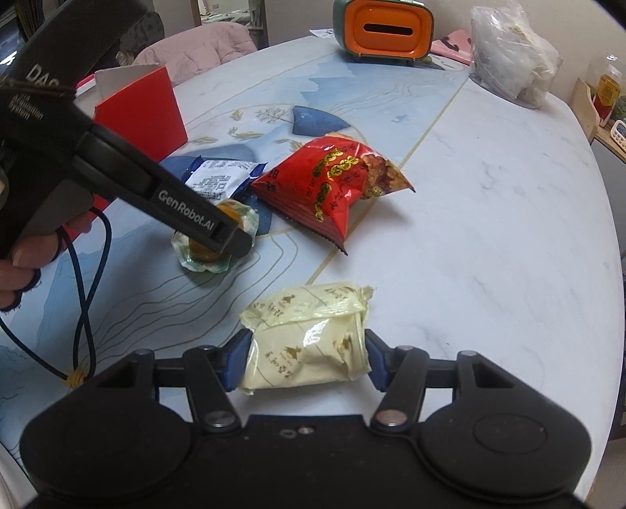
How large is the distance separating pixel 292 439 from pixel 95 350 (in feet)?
0.673

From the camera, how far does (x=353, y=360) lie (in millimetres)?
125

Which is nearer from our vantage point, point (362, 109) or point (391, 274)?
point (391, 274)

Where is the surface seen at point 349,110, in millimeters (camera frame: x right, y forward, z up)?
(56, 343, 206)

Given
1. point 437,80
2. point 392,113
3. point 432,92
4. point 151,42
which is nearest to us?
point 392,113

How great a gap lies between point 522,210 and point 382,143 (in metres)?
0.170

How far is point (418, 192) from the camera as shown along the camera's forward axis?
251 mm

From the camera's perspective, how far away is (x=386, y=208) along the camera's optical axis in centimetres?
23.9

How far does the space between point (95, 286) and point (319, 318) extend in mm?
206

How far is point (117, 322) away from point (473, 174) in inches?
14.39

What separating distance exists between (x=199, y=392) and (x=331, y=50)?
705 millimetres

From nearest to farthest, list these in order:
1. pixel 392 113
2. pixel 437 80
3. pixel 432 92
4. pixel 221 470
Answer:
pixel 221 470 → pixel 392 113 → pixel 432 92 → pixel 437 80

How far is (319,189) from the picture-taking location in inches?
7.25

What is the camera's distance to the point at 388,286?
198 mm

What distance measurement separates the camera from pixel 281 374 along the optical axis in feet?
0.408

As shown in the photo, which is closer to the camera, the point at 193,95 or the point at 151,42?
the point at 193,95

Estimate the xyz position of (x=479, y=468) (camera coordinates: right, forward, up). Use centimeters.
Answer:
(3.1, 3.7, -3.7)

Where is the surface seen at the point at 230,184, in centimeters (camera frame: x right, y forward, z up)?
(-6.6, 23.7, 7.1)

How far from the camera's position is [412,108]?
35.1 centimetres

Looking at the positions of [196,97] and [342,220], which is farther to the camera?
[196,97]

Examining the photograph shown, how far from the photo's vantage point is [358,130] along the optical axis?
312mm

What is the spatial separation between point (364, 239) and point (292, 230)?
57 mm

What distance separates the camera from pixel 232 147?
0.302m
